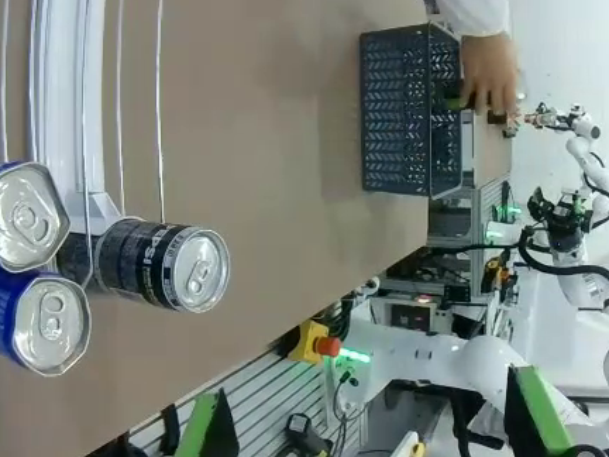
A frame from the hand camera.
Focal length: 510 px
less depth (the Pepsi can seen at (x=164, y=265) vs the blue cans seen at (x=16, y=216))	The blue cans
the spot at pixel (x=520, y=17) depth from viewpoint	148 inches
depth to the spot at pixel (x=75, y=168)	15 inches
